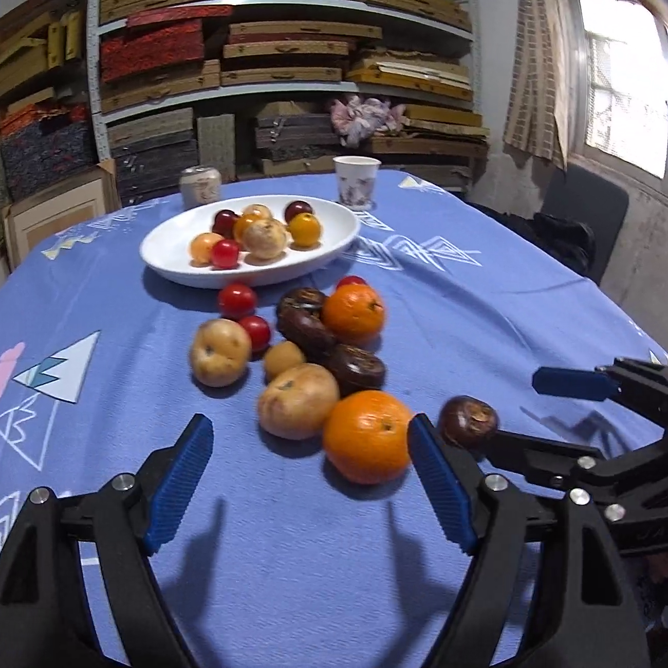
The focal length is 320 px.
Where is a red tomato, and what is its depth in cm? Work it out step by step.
Location: (235, 300)
Edge pixels: (218, 301), (256, 301)
Size in pixels = 256 - 218 = 38 px
Real size ~ 3.2 cm
Distance = focal length * real size / size in pixels = 320 * 3.2 / 38 = 26.9 cm
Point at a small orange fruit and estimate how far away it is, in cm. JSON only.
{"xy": [366, 427], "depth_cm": 13.9}
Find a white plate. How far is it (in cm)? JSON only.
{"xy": [164, 249], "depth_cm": 34.4}
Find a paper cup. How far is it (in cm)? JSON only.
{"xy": [355, 170], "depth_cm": 43.3}
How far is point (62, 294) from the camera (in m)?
0.320
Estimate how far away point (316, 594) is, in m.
0.108
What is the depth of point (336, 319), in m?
0.217
